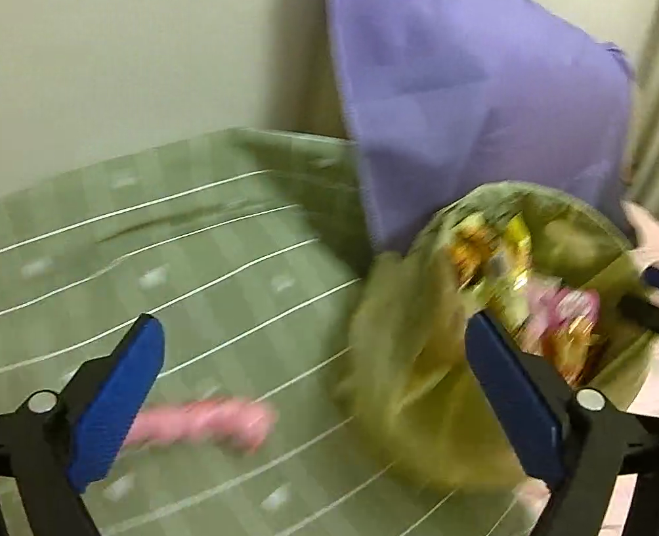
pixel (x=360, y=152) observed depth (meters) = 0.35
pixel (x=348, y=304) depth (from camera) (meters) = 0.36
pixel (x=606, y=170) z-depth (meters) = 0.75
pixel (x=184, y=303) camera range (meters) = 0.32
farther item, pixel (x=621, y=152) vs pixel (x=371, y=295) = pixel (x=621, y=152)
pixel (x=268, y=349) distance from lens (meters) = 0.32
